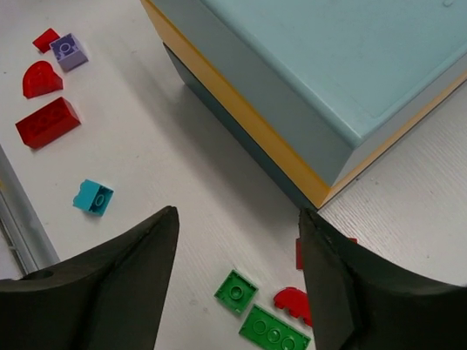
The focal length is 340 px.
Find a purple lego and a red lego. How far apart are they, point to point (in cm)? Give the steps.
Purple lego: at (70, 55), depth ≈ 42.3 cm
Red lego: at (48, 124), depth ≈ 39.9 cm
Gap across the image ≈ 9.1 cm
Depth gap = 42.3 - 39.9 = 2.4 cm
Total distance = sqrt(gap across the image^2 + depth gap^2) = sqrt(9.1^2 + 2.4^2) = 9.4 cm
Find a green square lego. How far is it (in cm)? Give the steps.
Location: (236, 293)
Opposite edges: (223, 283), (249, 302)
Size in the image = sqrt((249 - 223)^2 + (302 - 283)^2) = 32 px
Physical size ≈ 3.2 cm
Depth = focal length * physical size / size in the image = 340 * 3.2 / 32 = 34.0 cm
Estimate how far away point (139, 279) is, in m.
0.099
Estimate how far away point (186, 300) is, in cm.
35.6
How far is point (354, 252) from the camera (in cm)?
9.6
